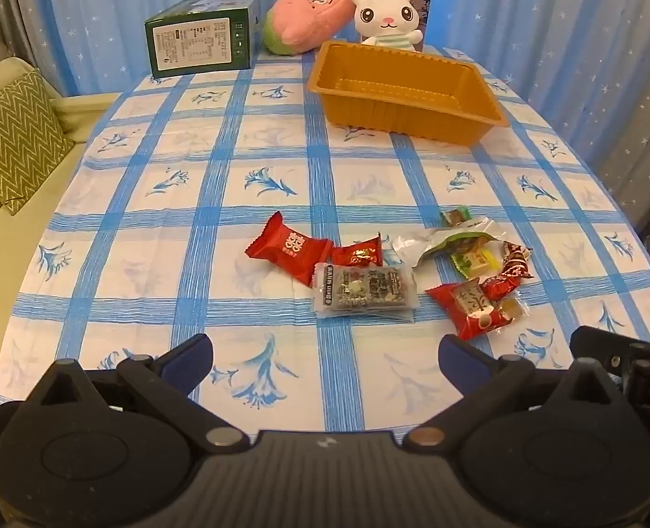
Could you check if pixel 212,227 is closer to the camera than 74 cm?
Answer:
yep
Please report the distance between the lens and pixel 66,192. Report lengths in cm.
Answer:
~34.1 cm
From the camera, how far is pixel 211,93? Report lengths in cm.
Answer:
~50.3 cm
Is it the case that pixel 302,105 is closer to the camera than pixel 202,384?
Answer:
nope
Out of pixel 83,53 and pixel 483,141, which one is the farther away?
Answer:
pixel 83,53
